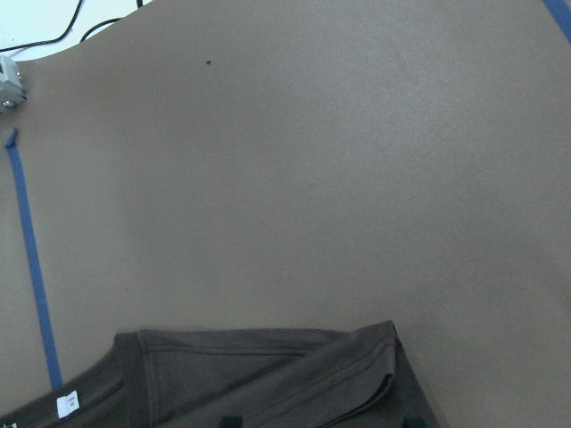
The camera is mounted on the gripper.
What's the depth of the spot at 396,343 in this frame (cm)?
24 cm.
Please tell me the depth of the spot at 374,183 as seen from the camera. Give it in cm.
26 cm.
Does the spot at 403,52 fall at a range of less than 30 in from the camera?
Yes.
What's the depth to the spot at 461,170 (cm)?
24 cm.
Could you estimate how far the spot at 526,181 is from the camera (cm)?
23 cm.
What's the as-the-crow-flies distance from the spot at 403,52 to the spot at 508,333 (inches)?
7 in.
